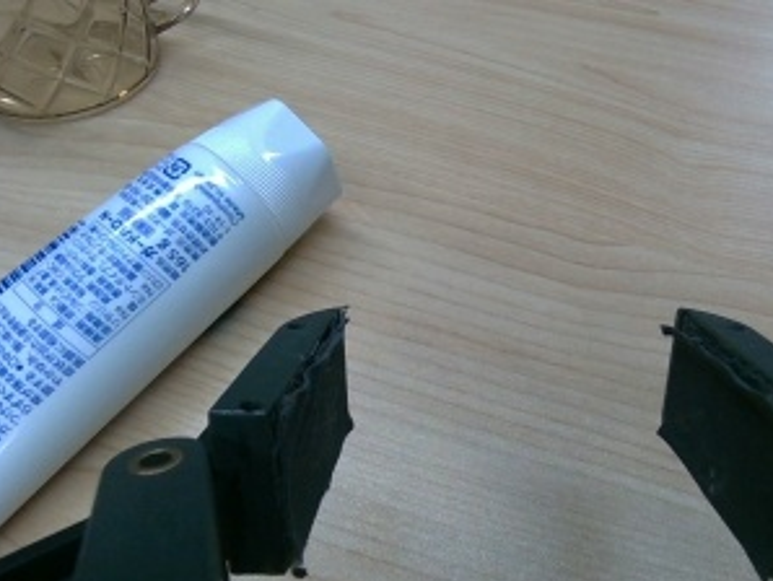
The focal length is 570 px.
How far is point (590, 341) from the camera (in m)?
0.161
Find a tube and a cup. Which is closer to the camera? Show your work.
Tube: at (40, 359), depth ≈ 12.2 cm
Cup: at (53, 58), depth ≈ 19.3 cm
Depths: 12.2 < 19.3
Answer: tube
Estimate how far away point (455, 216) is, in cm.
18.6
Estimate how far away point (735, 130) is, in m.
0.217
